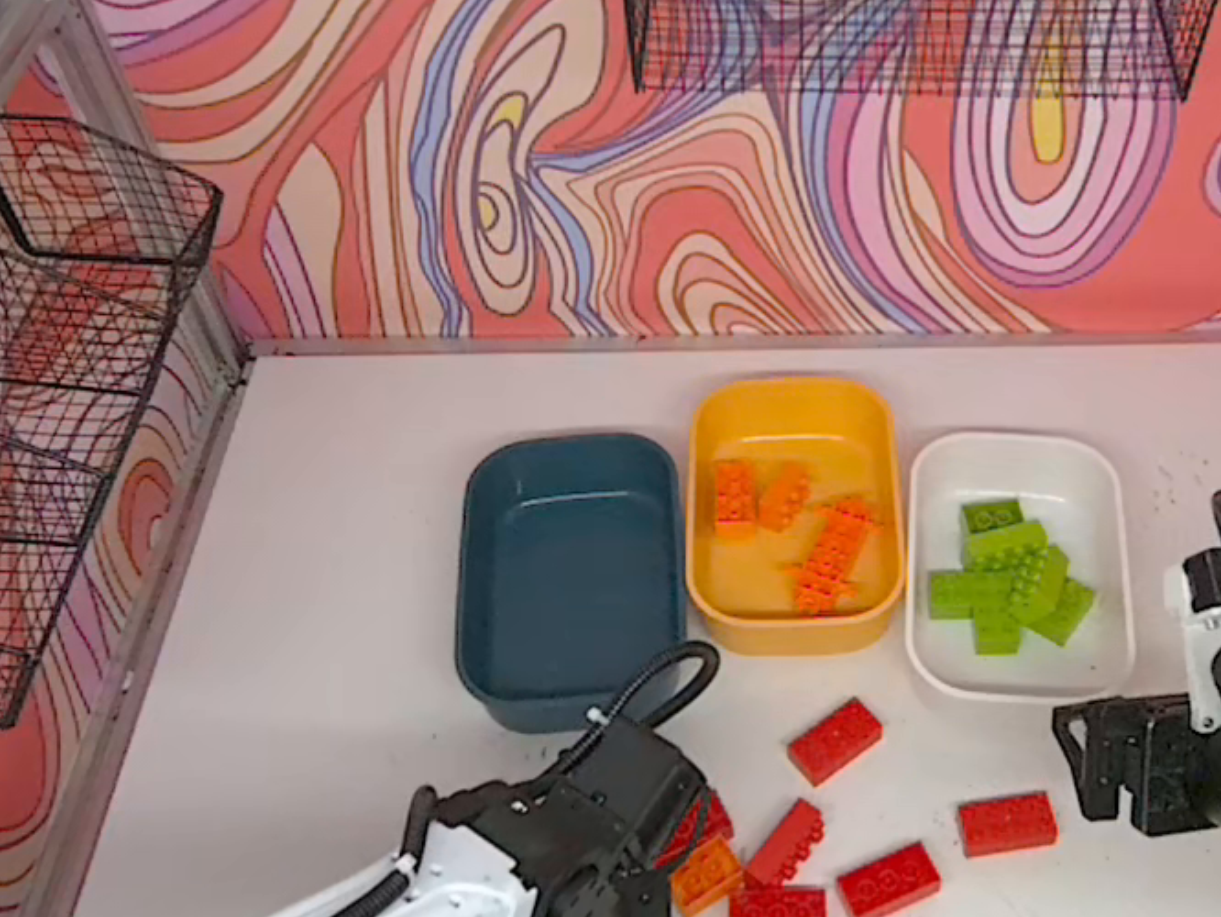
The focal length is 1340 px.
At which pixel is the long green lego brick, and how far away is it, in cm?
(954, 596), 104.3 cm
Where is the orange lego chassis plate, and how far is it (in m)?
(831, 558), 1.061 m
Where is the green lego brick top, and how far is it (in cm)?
(1009, 556), 105.8 cm
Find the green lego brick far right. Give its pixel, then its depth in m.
(1060, 620), 1.024 m
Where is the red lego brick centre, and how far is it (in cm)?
(891, 881), 89.3 cm
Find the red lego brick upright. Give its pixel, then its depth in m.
(800, 826), 0.914 m
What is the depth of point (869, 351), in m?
1.28
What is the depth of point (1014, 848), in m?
0.92
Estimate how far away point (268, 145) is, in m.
1.12
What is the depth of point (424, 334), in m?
1.28
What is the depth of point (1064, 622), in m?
1.03
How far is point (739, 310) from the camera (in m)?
1.27
